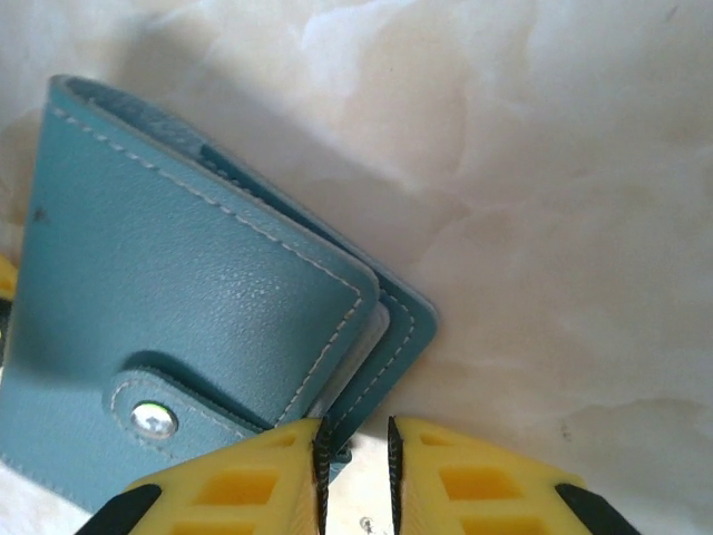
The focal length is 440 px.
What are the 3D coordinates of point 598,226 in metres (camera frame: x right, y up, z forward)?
(0.038, 0.007, 0.068)

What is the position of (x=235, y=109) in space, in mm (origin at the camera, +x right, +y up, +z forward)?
(-24, 32, 86)

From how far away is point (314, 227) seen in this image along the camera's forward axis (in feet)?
0.27

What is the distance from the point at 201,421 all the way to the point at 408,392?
4.3 centimetres

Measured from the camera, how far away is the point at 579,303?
7.3cm

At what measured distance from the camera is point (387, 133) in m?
0.08

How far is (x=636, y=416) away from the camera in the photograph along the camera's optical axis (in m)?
0.07

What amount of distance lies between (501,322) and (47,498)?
0.18 meters

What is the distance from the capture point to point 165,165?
0.07 meters

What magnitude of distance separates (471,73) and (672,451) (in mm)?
72

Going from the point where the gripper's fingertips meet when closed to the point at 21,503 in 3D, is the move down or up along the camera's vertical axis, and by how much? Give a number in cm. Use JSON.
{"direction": "down", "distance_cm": 5.7}

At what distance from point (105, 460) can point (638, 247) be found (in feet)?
0.40

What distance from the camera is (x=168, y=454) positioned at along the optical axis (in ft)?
0.31

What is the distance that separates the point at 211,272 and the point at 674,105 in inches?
2.98

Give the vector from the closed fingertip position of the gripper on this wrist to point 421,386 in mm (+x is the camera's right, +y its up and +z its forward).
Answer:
(13, 12, -5)

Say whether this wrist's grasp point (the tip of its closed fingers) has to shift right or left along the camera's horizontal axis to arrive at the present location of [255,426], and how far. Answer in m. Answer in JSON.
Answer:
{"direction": "left", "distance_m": 0.021}

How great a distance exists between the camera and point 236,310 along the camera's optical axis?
0.08 metres

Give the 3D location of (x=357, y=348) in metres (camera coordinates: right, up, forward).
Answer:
(0.000, -0.014, 0.083)

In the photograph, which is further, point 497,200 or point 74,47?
point 74,47

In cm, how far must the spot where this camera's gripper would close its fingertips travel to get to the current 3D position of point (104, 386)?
5.6

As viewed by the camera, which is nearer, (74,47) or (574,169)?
(574,169)

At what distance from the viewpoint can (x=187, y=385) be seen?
0.09 m

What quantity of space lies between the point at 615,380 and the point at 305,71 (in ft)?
0.25

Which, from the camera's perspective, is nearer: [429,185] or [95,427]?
[429,185]

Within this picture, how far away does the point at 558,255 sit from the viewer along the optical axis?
2.82 inches
